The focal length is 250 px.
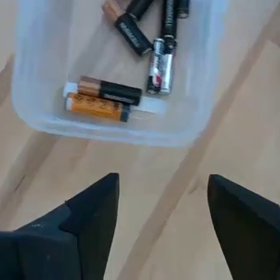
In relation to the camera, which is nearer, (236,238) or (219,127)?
(236,238)

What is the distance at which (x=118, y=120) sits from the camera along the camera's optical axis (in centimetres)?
19.5

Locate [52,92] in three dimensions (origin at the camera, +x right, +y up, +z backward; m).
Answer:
(-0.068, 0.037, -0.196)

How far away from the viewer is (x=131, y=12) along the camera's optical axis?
19.7 cm

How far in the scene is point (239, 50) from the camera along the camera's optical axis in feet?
0.697

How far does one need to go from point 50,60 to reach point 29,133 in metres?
0.059

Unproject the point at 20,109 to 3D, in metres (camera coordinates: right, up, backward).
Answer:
(-0.090, 0.023, -0.190)

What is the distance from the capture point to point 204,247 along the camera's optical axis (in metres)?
0.203

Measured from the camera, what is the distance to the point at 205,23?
211mm

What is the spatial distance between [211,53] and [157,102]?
2.46 inches

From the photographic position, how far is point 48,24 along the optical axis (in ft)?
0.647

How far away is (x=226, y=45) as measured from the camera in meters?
0.212

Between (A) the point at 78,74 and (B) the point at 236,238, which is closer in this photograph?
(B) the point at 236,238

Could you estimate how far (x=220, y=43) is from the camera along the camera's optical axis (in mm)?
211

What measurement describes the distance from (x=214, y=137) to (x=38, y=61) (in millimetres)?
152

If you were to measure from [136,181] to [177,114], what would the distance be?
0.063m

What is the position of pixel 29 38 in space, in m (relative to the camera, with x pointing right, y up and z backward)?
(-0.086, 0.079, -0.195)

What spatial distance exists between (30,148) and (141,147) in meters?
0.085

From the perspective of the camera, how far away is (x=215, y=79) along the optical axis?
20.9 centimetres

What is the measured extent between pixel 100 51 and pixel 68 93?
42 mm

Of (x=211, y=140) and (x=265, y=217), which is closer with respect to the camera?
(x=265, y=217)
